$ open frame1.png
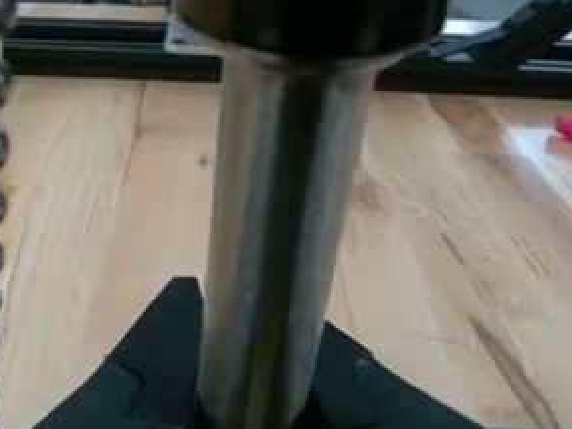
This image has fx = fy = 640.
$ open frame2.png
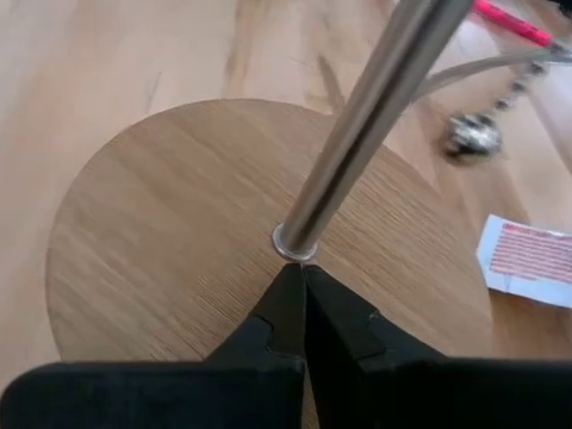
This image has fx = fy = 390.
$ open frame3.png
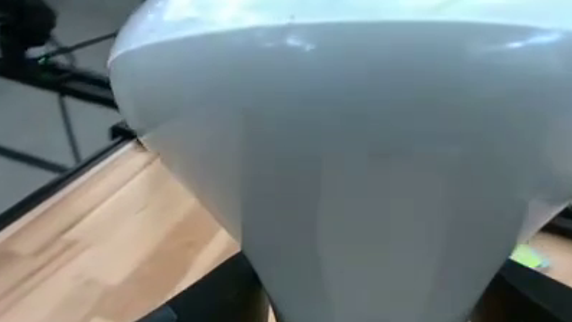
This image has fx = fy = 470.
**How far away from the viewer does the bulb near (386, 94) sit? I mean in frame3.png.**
0.059 m.

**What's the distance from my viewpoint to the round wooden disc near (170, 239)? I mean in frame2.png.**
0.112 m.

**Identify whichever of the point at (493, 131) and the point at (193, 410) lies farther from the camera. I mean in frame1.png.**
The point at (493, 131).

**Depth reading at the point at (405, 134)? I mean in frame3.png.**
0.060 m.

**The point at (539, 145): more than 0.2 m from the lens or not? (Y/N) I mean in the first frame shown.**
Y.

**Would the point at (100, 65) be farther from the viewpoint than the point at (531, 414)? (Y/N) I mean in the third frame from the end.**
Y.

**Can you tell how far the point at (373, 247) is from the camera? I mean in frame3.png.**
0.069 m.

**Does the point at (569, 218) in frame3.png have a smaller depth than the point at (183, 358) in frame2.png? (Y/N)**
N.

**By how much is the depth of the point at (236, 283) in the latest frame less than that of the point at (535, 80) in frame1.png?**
0.388 m.

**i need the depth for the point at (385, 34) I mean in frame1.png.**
0.052 m.

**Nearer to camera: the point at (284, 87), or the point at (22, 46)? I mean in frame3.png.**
The point at (284, 87).

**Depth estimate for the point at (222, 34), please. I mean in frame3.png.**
0.063 m.

